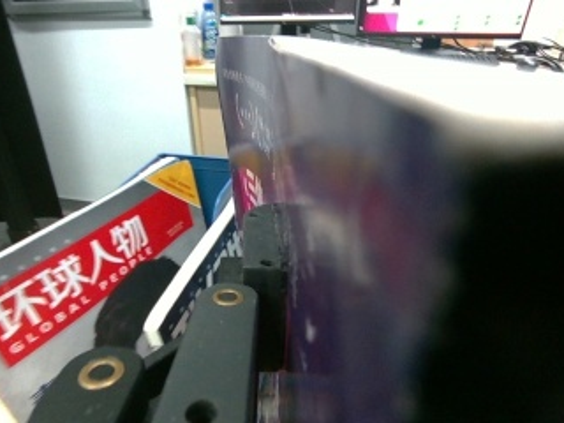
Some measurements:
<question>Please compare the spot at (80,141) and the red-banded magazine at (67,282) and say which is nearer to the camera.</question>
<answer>The red-banded magazine at (67,282)</answer>
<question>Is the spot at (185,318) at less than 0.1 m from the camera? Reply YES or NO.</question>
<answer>NO</answer>
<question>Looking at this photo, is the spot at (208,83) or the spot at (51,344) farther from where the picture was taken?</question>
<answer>The spot at (208,83)</answer>
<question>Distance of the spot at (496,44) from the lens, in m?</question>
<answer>Around 1.6 m</answer>
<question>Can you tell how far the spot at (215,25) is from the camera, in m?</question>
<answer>Around 1.5 m</answer>
